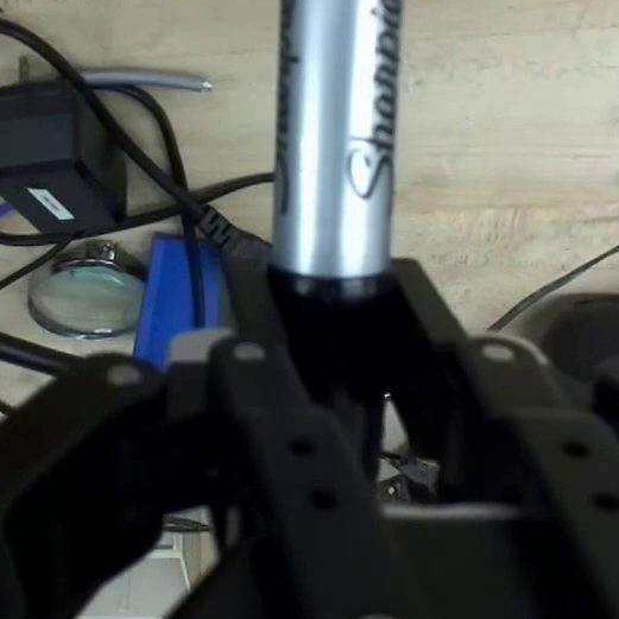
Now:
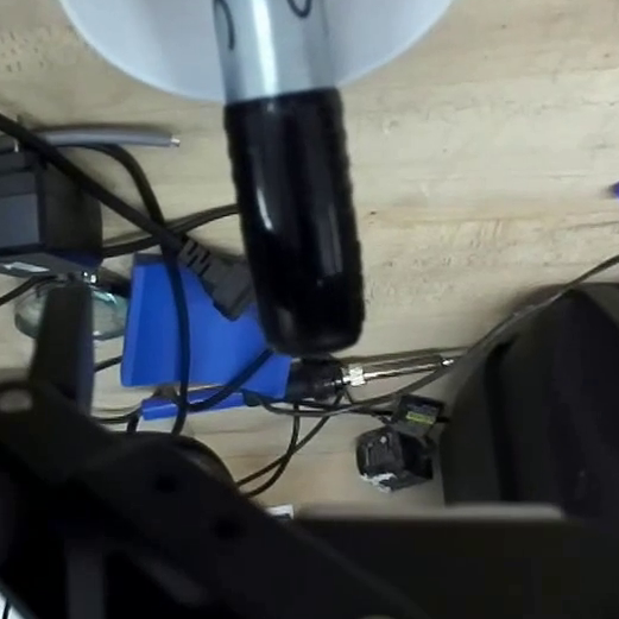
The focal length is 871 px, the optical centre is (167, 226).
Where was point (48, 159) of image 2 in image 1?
[84, 95]
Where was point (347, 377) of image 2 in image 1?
hidden
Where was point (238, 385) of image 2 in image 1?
hidden
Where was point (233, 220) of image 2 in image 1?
[255, 194]
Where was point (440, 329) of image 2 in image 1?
hidden
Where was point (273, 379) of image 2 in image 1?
hidden
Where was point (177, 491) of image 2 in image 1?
on the gripper
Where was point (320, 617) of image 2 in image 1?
on the gripper
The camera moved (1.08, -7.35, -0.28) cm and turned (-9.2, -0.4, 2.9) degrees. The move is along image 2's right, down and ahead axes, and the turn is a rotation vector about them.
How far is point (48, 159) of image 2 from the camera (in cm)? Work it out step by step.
Match in image 1: (84, 95)
Lens distortion: small
With the camera's turn undone = (84, 95) rotated by (9.2, 0.4, -2.9) degrees = (77, -48)
Parallax in y = -48 − 159 = -207 px
Pixels from centre = -48 − 226 = -274 px
Depth = (focal length × move down − pixels from centre × move ahead) / parallax = (871 × (-7.35) − (-274) × (-0.28)) / (-207) = (-6401.85 − 76.72) / (-207) = -6478.57 / (-207) = 31.3 cm
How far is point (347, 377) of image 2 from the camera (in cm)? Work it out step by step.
Match in image 1: hidden, so can't triangulate
Estimated depth ≈ 50.1 cm
